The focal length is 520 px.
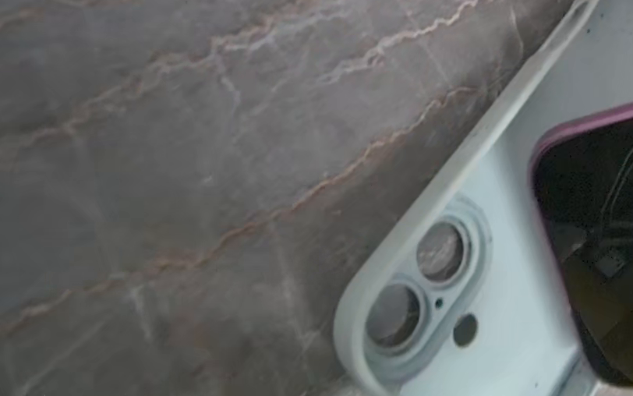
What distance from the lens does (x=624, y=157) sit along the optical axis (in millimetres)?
101

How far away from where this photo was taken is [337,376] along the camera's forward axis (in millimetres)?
121

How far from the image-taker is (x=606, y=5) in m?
0.143

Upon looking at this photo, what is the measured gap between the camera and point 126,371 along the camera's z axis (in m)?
0.110

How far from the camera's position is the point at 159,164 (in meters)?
0.110

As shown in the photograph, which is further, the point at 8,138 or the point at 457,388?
the point at 457,388

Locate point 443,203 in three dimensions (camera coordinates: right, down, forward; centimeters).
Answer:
(3.0, 0.1, 12.1)

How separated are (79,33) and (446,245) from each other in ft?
0.273

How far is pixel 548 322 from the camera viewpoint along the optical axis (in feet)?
0.454

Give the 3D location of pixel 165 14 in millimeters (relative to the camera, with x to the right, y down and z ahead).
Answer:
(-26, -32, 109)

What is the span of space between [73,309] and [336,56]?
0.211 ft

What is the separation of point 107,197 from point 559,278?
0.096 m

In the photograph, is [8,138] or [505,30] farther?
[505,30]

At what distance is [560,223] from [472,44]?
4.9 cm

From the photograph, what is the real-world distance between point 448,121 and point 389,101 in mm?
17

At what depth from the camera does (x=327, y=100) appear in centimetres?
11.8

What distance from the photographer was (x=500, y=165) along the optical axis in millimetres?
132

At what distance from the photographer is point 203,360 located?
0.113 metres

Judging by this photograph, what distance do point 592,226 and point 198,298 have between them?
84 mm

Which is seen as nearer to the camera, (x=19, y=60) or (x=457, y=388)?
(x=19, y=60)

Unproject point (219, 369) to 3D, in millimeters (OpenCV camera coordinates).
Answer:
(-16, 30, 114)
